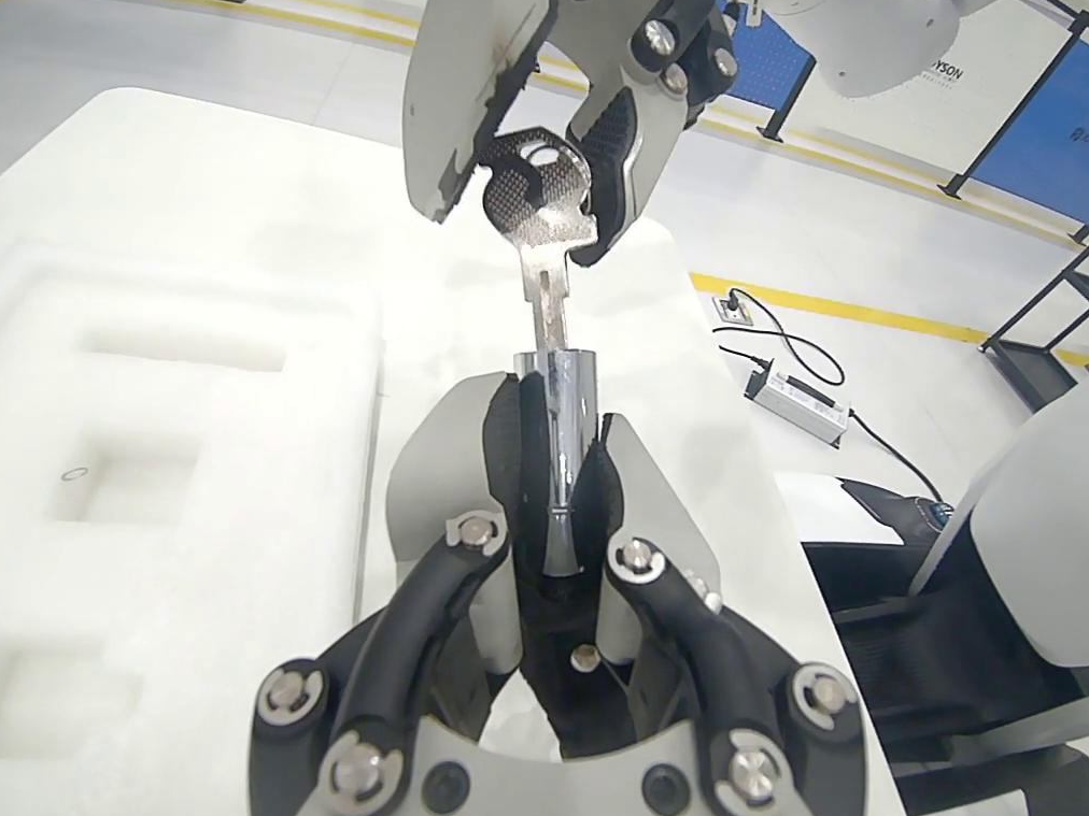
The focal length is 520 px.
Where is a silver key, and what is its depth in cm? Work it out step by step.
Position in the image: (540, 179)
Opposite edges: (530, 129), (554, 349)
Apparent size = √((554 - 530)² + (349 - 129)²) = 221 px
Real size ≈ 4.6 cm
Depth = focal length · real size / apparent size = 520 · 4.6 / 221 = 10.8 cm
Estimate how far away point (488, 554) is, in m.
0.09
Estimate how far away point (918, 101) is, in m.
2.94
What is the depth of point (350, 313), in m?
0.33
